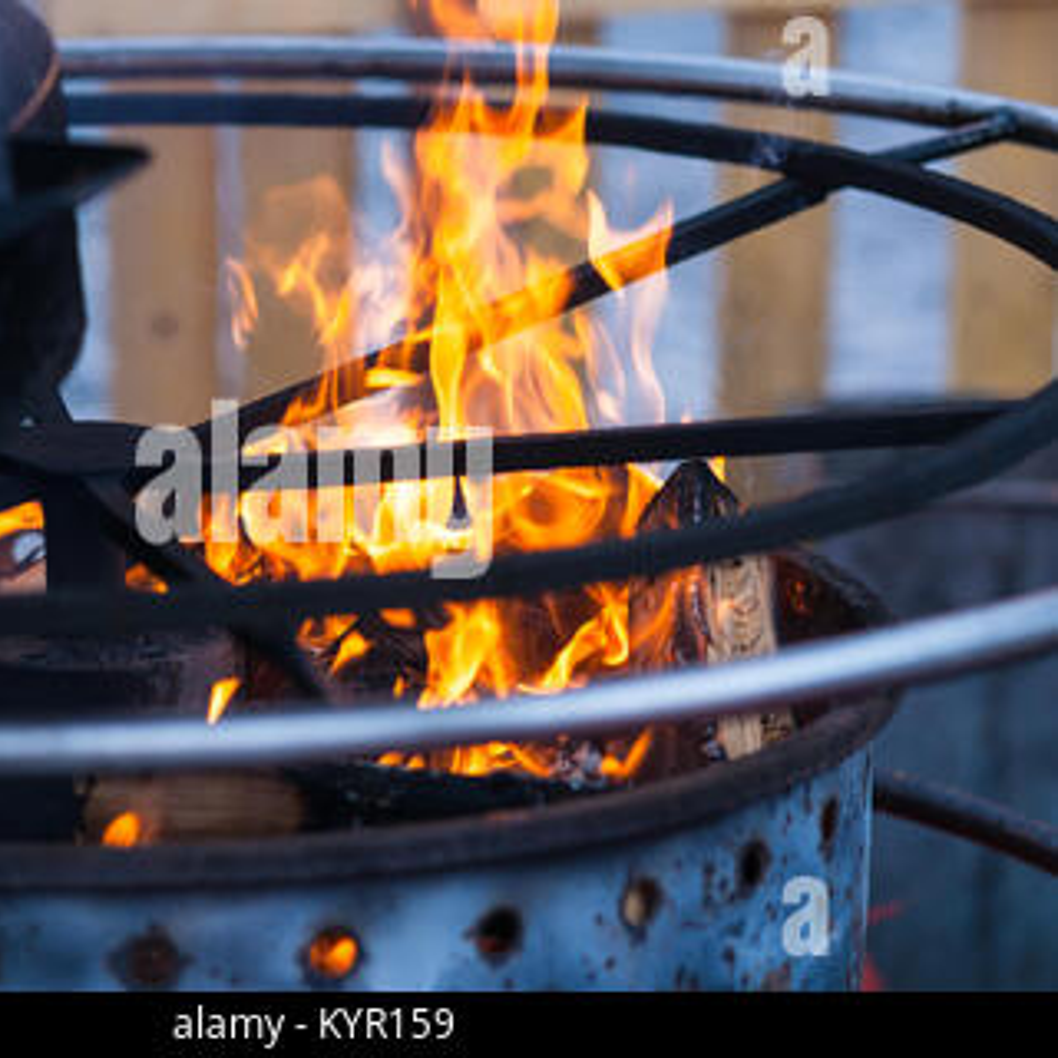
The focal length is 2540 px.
Q: Which is at a greater distance from the camera, the burning wood log at pixel (x=705, y=623) or the wooden plank at pixel (x=166, y=282)?
A: The wooden plank.
Q: What's the as-the-crow-flies distance from the burning wood log at pixel (x=705, y=623) to the wooden plank at pixel (x=166, y=282)?
A: About 0.92 metres.
Q: Are the camera and the spot at pixel (x=854, y=328) separated by more than 1.1 metres?
A: Yes.
Q: In this image, which is closer: the spot at pixel (x=44, y=610) or the spot at pixel (x=963, y=276)?
A: The spot at pixel (x=44, y=610).
Q: Measure the spot at pixel (x=44, y=610) to the spot at pixel (x=854, y=328), straight line.
A: About 1.86 metres.
Q: From where this photo was taken, how far away is the spot at pixel (x=785, y=854)?
A: About 0.96 metres.
Q: Roughly how far is the spot at pixel (x=963, y=276) from the spot at pixel (x=785, y=854) in the actual scene?
A: About 1.01 metres.
